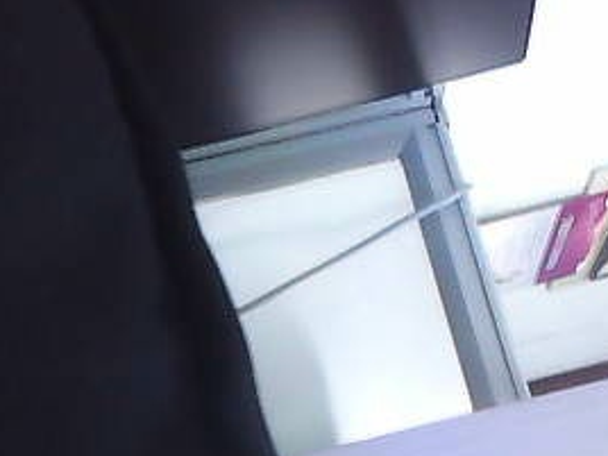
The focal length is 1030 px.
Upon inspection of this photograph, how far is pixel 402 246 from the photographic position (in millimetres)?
853

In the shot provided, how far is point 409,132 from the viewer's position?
87.5cm

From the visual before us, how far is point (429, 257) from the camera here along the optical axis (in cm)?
84.7

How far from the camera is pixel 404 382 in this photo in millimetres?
798

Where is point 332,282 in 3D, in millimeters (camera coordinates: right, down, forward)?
(23, 45, 847)

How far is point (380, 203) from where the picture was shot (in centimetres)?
87.1

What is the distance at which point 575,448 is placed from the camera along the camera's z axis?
2.187ft

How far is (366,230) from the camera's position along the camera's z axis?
86.2cm

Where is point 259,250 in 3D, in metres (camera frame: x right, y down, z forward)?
(-0.036, 0.019, 0.864)

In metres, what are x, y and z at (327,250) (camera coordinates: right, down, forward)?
(0.020, 0.019, 0.858)

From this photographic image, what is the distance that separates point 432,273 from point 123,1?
0.355 m

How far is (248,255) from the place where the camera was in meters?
0.863

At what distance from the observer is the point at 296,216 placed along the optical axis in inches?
34.38
